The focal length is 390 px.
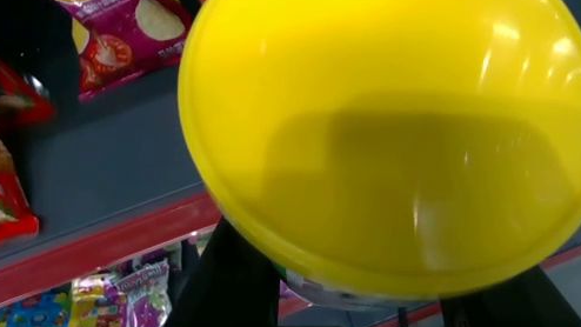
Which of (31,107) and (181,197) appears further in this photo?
(31,107)

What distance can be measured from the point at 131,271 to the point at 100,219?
1.480 ft

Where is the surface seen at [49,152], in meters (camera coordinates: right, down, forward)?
(-0.252, -0.012, 0.422)

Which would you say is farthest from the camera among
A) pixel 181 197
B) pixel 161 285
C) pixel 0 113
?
pixel 161 285

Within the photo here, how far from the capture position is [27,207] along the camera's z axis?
1.256 feet

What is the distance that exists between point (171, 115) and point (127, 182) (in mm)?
81

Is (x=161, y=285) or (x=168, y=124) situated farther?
(x=161, y=285)

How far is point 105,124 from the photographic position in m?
0.42

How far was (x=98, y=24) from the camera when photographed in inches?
15.84

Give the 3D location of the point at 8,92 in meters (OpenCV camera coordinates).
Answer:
(-0.315, -0.080, 0.453)

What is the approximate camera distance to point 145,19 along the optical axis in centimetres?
40.7

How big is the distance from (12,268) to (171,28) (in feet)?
0.89

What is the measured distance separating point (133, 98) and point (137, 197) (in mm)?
132

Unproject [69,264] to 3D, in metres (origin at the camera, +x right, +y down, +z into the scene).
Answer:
(-0.201, 0.092, 0.366)

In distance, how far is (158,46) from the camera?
42.6 cm

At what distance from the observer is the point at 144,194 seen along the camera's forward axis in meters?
0.36

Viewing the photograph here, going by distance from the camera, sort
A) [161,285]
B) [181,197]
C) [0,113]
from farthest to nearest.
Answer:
[161,285], [0,113], [181,197]

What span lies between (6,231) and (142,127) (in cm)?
15.0

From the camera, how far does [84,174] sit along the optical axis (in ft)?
1.29

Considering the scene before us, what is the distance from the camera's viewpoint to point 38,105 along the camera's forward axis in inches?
18.35

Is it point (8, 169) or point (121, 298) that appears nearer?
point (8, 169)

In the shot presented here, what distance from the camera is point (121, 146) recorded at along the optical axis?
40.0cm

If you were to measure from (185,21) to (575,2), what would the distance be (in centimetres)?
40.4
